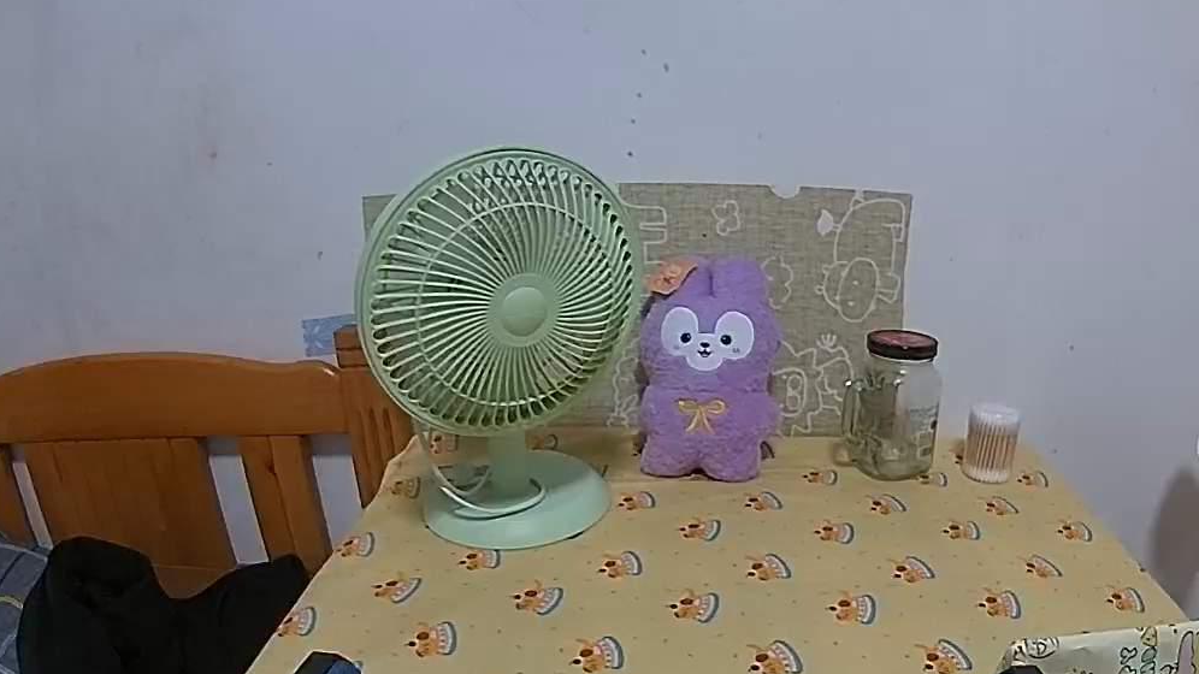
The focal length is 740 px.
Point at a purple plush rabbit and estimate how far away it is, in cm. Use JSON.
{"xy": [706, 388], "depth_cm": 71.6}
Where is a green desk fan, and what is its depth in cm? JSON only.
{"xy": [501, 354], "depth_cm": 51.5}
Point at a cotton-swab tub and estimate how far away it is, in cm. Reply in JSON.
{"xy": [992, 442], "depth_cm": 71.9}
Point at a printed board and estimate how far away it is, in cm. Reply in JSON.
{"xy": [781, 258], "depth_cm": 77.5}
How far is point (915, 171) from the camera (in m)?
0.736
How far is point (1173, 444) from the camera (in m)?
0.860
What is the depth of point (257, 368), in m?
0.779
